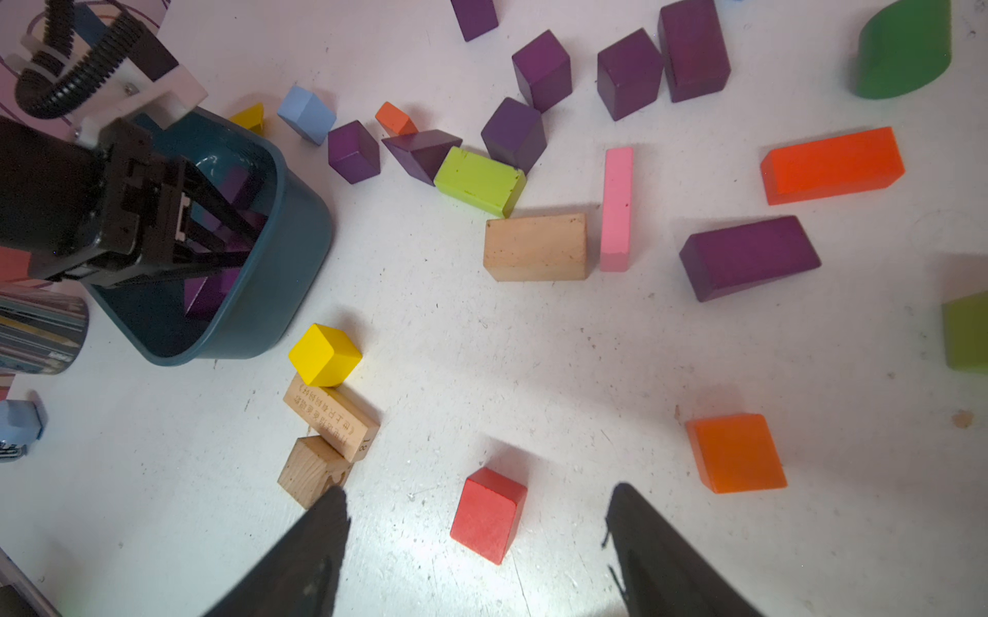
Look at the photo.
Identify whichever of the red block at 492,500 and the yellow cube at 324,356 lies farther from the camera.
the yellow cube

